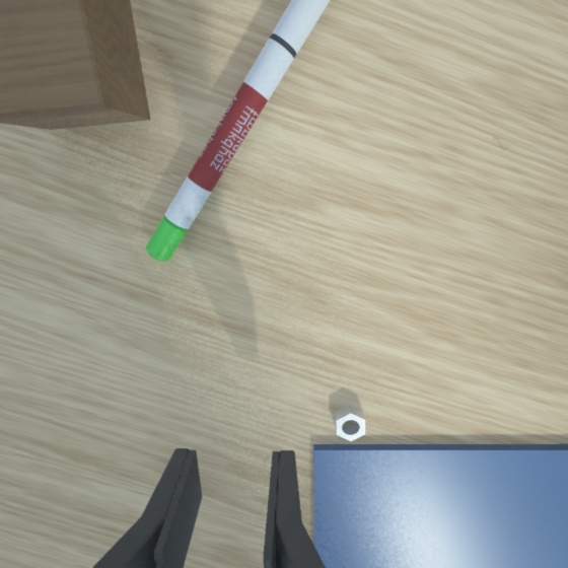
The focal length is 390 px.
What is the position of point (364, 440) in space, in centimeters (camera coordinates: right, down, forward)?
(2.9, 5.6, 14.0)

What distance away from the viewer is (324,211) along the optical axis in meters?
0.116

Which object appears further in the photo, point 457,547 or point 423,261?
point 457,547

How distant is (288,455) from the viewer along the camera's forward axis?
10.8cm

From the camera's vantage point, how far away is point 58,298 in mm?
127

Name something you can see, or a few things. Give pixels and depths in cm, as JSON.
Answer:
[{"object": "nut", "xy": [351, 429], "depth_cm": 13.6}, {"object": "cube", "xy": [69, 64], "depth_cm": 8.0}, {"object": "tile", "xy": [441, 505], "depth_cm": 14.4}, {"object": "pen", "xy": [235, 124], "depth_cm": 10.3}]

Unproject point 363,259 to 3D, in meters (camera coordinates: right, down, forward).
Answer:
(0.024, -0.008, 0.120)

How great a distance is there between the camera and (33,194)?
0.118m

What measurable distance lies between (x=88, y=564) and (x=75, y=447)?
0.192ft

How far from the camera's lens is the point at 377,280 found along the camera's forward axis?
0.122 metres

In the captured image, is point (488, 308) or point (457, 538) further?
point (457, 538)

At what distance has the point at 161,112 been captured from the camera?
11.0 centimetres

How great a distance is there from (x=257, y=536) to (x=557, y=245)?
0.149 meters

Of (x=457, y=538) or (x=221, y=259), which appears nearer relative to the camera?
(x=221, y=259)

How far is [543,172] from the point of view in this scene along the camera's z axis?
111 mm

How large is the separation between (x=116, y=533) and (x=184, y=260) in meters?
0.118

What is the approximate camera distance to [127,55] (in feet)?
0.318

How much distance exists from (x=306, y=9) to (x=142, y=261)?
0.270ft
